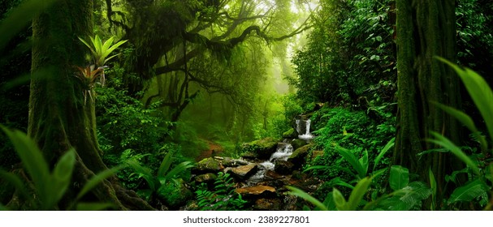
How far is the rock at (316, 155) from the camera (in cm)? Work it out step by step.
Opposite edges: (308, 157), (323, 151)
Physical size ≈ 33.2 cm
Size in pixels = √((323 − 308)² + (157 − 151)²) = 16 px
Focal length ≈ 250 px
Depth = focal length × physical size ÷ size in pixels = 250 × 33.2 ÷ 16 = 518.8 cm
